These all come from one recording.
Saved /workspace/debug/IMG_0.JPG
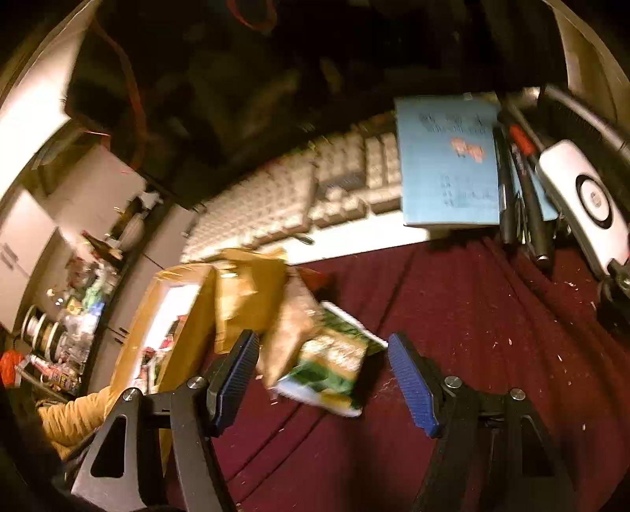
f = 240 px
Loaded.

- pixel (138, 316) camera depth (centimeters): 35.7
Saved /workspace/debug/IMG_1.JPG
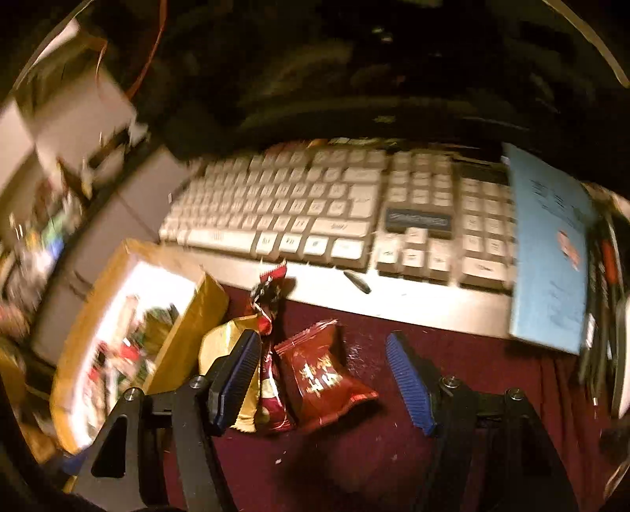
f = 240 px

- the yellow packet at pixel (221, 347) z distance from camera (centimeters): 14.5
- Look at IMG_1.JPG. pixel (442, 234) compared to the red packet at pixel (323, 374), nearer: red packet at pixel (323, 374)
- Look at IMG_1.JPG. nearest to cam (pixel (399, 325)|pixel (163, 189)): pixel (399, 325)
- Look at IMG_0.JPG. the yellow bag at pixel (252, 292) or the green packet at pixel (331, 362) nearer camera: green packet
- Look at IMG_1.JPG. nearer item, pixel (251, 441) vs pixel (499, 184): pixel (251, 441)
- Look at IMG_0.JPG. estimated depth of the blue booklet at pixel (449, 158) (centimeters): 16.4
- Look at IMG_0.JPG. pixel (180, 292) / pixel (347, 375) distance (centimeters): 36.3
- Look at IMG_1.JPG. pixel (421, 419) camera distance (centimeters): 6.5
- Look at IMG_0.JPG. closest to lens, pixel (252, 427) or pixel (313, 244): pixel (252, 427)
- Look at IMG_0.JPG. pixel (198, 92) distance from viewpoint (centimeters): 22.7
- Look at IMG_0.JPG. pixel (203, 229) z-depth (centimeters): 38.3
